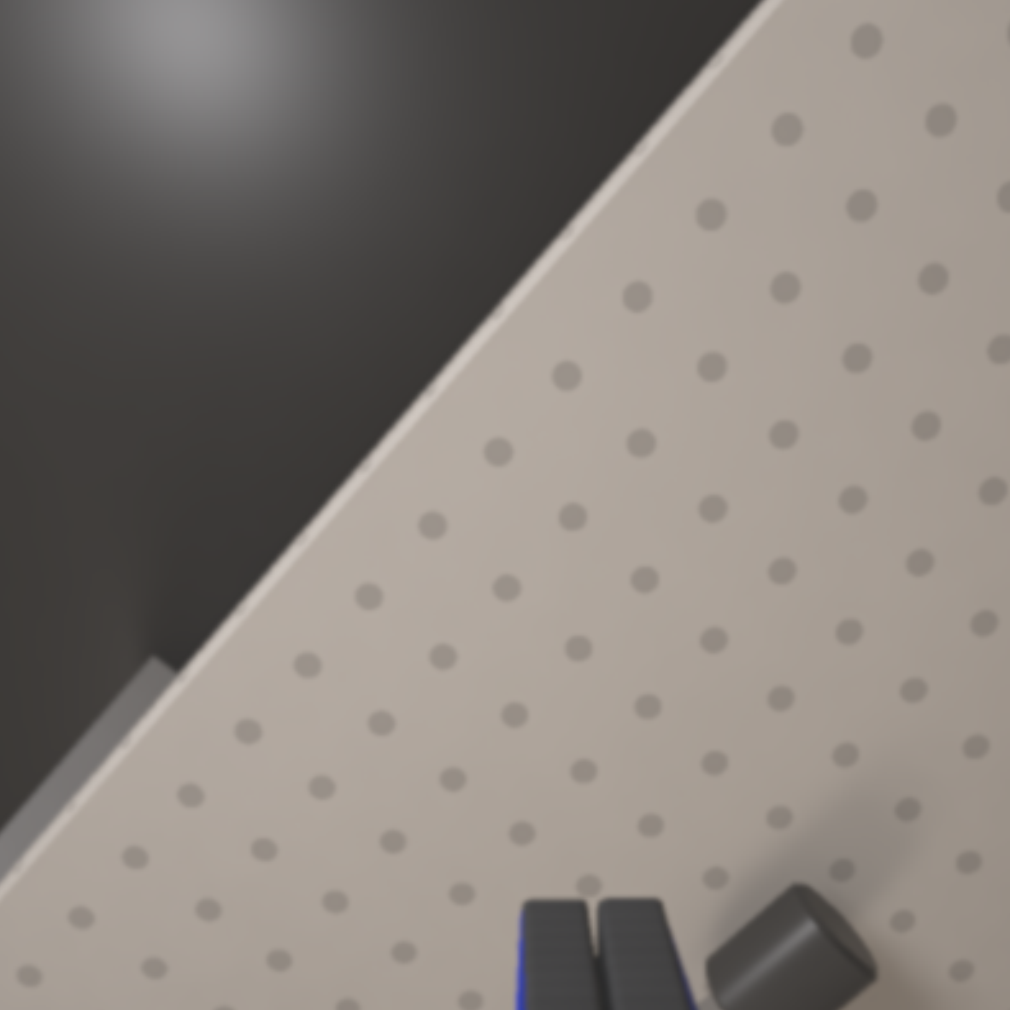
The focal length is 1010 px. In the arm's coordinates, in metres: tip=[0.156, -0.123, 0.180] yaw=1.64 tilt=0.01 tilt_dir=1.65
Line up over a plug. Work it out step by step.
Plug: pixel (785, 975)
Where the gripper would land: (538, 620)
Error right in the image ≈ 0.058 m
Error up in the image ≈ -0.083 m
Image right, in the arm's axes = (cos(yaw), sin(yaw)) = (cos(1.64), sin(1.64)) = (-0.069, 0.998)
Image up, in the arm's axes = (-sin(yaw), cos(yaw)) = (-0.998, -0.069)
Move = error right × image right + error up × image up = 0.058 × (-0.069, 0.998) + (-0.083) × (-0.998, -0.069) = (0.079, 0.064) m
New position = tip + move = (0.156, -0.123) + (0.079, 0.064) = (0.235, -0.059) m
Length of the move = √(0.079² + 0.064²) = 0.102 m
Already lined up (within 0.02 m)? 0.102 ≥ 0.02, so no
